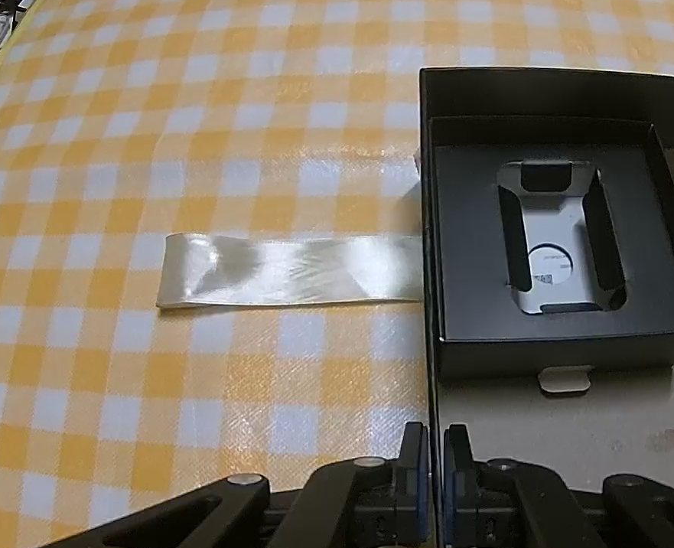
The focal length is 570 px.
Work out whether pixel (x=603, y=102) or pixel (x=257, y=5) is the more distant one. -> pixel (x=257, y=5)
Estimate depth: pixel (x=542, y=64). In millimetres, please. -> around 283mm
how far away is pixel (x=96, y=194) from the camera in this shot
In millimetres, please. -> around 283mm
